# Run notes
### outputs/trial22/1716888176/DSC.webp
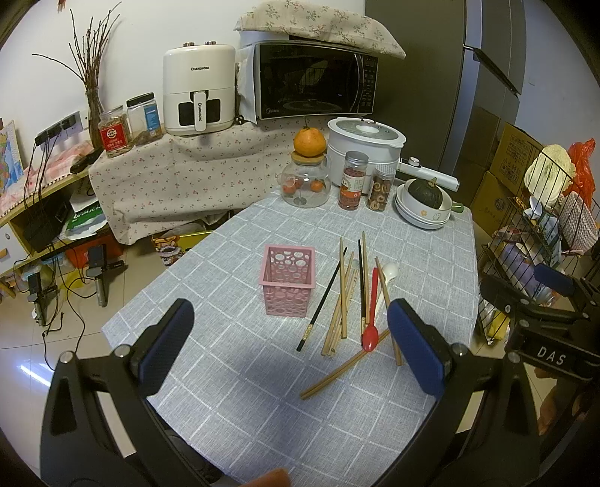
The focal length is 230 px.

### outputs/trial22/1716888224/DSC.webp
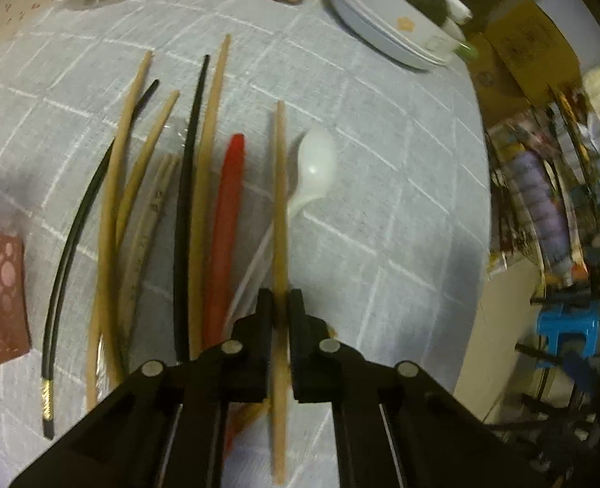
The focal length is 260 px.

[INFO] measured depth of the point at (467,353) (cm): 19.8
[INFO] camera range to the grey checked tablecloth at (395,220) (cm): 17.5
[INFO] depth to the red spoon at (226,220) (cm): 12.8
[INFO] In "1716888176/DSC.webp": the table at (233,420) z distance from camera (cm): 23.8
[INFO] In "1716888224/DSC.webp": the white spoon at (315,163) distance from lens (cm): 13.6
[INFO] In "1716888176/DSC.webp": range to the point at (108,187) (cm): 54.5
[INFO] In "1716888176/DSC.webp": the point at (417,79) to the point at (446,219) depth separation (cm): 13.7
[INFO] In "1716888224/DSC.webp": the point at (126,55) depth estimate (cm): 11.5
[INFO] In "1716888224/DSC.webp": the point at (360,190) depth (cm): 16.7
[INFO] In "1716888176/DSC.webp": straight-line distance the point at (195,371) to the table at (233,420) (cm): 9.6
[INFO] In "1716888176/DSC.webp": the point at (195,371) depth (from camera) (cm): 28.8
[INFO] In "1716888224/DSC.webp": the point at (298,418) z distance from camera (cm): 12.8
